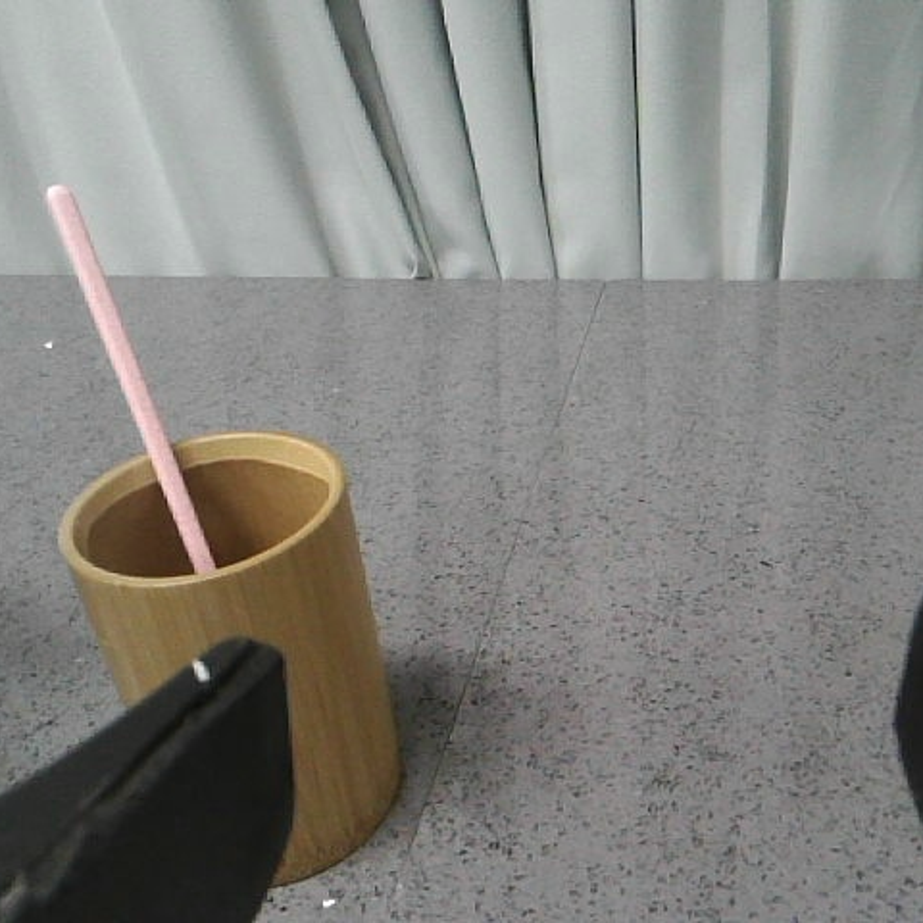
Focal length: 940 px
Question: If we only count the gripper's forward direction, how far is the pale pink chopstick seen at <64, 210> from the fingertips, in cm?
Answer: 20.4 centimeters

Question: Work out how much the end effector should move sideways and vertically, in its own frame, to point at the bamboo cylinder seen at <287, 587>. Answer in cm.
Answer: Left 8.4 centimeters / down 6.3 centimeters

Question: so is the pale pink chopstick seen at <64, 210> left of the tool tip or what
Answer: Yes

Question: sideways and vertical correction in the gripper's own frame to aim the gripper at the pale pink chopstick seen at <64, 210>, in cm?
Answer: Left 16.1 centimeters / up 3.3 centimeters

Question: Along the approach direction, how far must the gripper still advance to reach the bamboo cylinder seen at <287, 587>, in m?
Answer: 0.138 meters

